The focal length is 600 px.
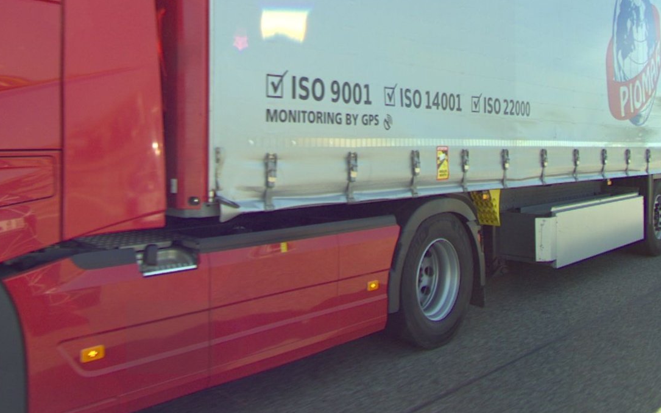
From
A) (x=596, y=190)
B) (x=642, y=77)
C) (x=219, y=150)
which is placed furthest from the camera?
(x=596, y=190)

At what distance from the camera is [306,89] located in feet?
11.3

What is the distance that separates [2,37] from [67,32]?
282 mm

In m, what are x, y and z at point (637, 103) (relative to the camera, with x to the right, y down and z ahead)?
(3.63, -1.22, 7.82)

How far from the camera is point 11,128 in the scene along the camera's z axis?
2238mm

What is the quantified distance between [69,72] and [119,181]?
0.51 m

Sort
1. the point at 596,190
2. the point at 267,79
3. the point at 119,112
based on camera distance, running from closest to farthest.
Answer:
the point at 119,112 → the point at 267,79 → the point at 596,190

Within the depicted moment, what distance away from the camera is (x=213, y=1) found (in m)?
3.55

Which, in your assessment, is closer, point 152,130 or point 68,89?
point 68,89

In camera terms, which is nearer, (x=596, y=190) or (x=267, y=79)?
(x=267, y=79)

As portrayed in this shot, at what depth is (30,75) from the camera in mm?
2255

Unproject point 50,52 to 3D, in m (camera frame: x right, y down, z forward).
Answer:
(-1.15, -0.61, 2.31)

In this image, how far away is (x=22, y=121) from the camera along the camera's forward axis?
7.45ft

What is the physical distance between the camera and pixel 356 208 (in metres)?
4.82

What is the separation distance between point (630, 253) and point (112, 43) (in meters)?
8.13

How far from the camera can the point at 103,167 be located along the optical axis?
99.7 inches

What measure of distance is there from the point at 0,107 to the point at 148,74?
0.73 metres

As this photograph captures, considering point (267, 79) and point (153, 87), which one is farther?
point (267, 79)

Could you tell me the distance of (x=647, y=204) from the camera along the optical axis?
333 inches

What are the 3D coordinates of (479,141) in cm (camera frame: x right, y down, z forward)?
(115, -51, 498)

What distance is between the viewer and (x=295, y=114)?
340 cm

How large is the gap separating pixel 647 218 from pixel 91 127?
7.78m

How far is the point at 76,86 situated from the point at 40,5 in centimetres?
35
